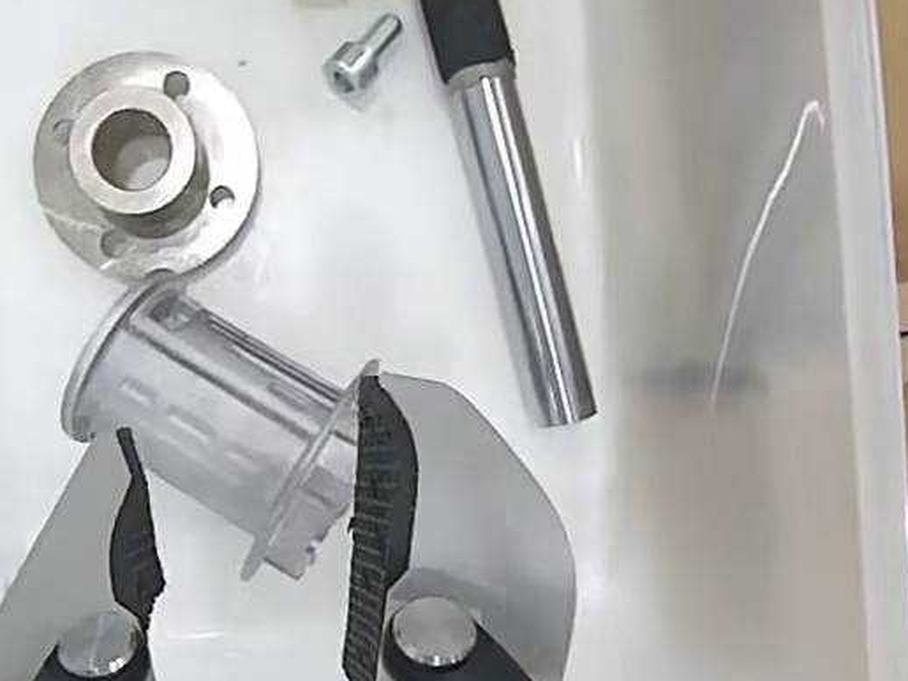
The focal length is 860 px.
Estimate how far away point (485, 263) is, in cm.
23.3
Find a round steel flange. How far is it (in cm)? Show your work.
Position in the image: (147, 157)
Endpoints: (35, 182), (256, 147)
Size in the image = √((256 - 35)² + (182 - 147)²) = 224 px
Physical size ≈ 5.7 cm
Depth = focal length · physical size / size in the image = 860 · 5.7 / 224 = 21.9 cm
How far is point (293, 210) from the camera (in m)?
0.231
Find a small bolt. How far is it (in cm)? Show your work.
Position in the image: (349, 67)
Endpoints: (333, 90), (396, 17)
Size in the image = √((396 - 333)² + (90 - 17)²) = 96 px
Physical size ≈ 2.6 cm
Depth = focal length · physical size / size in the image = 860 · 2.6 / 96 = 23.3 cm
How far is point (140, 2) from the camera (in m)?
0.227
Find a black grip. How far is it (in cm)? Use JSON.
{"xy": [459, 2], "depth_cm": 21.6}
